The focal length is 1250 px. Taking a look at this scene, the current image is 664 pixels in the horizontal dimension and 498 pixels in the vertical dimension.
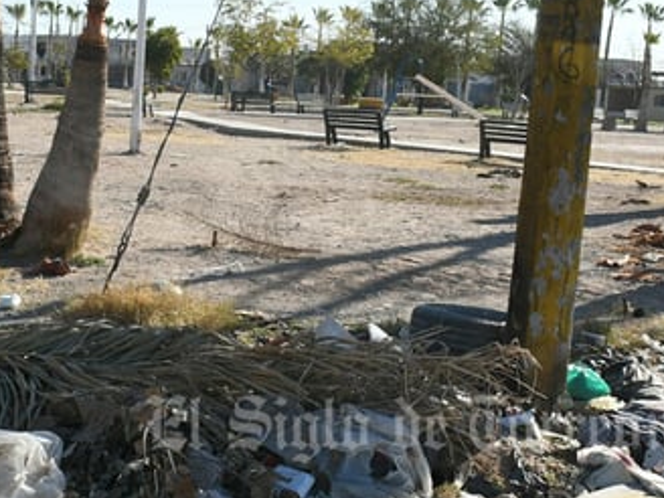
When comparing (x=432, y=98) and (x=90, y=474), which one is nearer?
(x=90, y=474)

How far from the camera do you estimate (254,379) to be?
5.51m

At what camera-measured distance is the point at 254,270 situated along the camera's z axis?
34.2 feet

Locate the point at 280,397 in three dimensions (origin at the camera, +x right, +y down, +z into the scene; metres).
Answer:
(-0.23, 0.65, 5.45)

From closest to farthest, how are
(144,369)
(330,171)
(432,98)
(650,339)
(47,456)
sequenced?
1. (47,456)
2. (144,369)
3. (650,339)
4. (330,171)
5. (432,98)

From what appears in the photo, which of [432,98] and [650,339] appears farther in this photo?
[432,98]

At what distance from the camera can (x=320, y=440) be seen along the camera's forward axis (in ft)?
17.6

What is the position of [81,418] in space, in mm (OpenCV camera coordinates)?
(-1025, 693, 5058)

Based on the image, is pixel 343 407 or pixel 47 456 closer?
pixel 47 456

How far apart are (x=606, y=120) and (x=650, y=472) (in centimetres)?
5567

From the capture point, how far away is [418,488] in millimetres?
5341

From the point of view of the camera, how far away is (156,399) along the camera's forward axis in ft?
16.5

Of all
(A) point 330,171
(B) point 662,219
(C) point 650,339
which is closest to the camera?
(C) point 650,339

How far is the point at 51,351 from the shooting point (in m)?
5.60

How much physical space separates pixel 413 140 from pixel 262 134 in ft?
14.0

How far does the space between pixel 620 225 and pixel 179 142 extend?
49.1 feet

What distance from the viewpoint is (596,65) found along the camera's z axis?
6.23 meters

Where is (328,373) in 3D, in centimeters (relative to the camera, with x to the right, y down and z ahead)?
(-2, 57, 570)

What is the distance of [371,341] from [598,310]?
3.49 m

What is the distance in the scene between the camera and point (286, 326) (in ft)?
24.6

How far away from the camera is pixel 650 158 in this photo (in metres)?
32.3

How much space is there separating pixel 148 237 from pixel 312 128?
92.5 feet

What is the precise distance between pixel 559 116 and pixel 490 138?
20.2m
